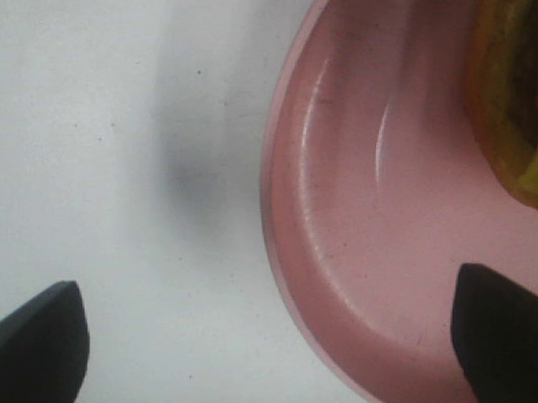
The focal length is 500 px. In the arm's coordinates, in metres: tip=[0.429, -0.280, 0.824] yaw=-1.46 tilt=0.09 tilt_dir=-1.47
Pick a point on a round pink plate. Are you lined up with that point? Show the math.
Round pink plate: at (383, 196)
Spot straight below the gripper: (240, 203)
Gap right in the image ≈ 0.053 m
Gap up in the image ≈ 0.000 m
Image right, in the arm's axes = (cos(yaw), sin(yaw)) = (cos(-1.46), sin(-1.46)) = (0.111, -0.994)
Image up, in the arm's axes = (-sin(yaw), cos(yaw)) = (0.994, 0.111)
Move = gap right * image right + gap up * image up = 0.053 * (0.111, -0.994) + 0.000 * (0.994, 0.111) = (0.006, -0.053) m
Goal = tip + move = (0.429, -0.280) + (0.006, -0.053) = (0.435, -0.333) m
Distance to move = sqrt(0.006^2 + (-0.053)^2) = 0.053 m
Lined up (within 0.02 m)? 0.053 >= 0.02, so no
